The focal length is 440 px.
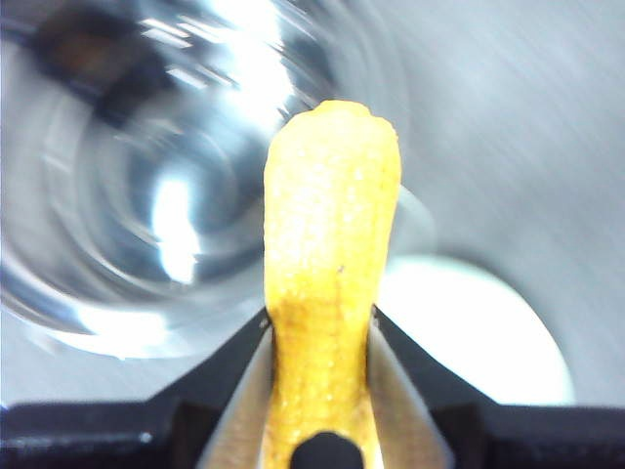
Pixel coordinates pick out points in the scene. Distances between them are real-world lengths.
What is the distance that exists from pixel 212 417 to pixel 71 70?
271mm

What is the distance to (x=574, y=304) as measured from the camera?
1.156 feet

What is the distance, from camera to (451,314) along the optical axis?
342mm

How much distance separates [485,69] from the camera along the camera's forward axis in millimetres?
368

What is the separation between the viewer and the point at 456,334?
1.122 ft

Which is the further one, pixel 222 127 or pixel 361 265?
pixel 222 127

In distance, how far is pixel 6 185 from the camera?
9.61 inches

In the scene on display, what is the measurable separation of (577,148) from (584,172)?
21mm

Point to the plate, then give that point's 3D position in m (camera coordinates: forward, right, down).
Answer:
(488, 333), at (0.342, 0.130, 0.078)

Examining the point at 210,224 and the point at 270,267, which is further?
the point at 210,224

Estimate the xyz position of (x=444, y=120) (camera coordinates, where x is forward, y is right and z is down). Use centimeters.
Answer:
(36.3, 10.2, -9.3)

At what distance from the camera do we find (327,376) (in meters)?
0.110

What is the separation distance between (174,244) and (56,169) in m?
0.087

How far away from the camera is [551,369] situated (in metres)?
0.329

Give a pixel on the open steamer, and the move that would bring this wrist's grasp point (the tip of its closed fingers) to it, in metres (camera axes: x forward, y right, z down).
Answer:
(138,195), offset (0.187, -0.129, -0.056)

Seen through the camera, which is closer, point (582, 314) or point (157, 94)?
point (157, 94)

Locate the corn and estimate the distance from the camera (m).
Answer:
[331, 245], 0.109 m

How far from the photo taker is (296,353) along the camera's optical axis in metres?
0.112

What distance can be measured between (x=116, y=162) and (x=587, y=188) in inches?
14.21

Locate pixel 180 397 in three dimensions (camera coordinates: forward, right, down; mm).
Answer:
(80, -25, 30)
